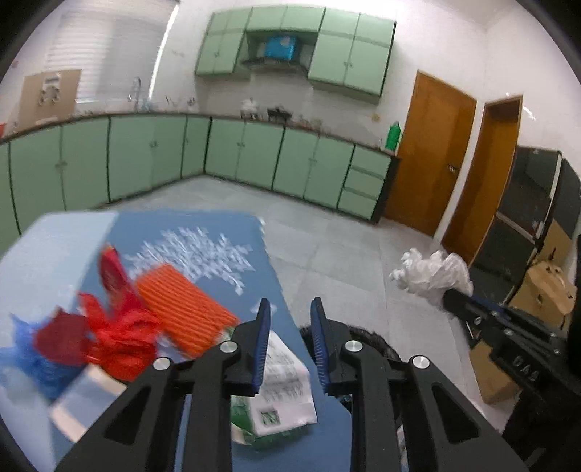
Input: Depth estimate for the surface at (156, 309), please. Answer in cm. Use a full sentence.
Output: Measured from the camera, the surface at (156, 309) is 19.7 centimeters away.
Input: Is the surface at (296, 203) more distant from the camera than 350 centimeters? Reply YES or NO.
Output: NO
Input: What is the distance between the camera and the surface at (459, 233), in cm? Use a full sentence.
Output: From the viewpoint of this photo, the surface at (459, 233) is 219.2 centimeters away.
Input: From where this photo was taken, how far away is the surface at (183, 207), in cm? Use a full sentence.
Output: The range from the camera to the surface at (183, 207) is 165.7 centimeters.
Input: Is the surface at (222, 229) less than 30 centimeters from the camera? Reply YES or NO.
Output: NO
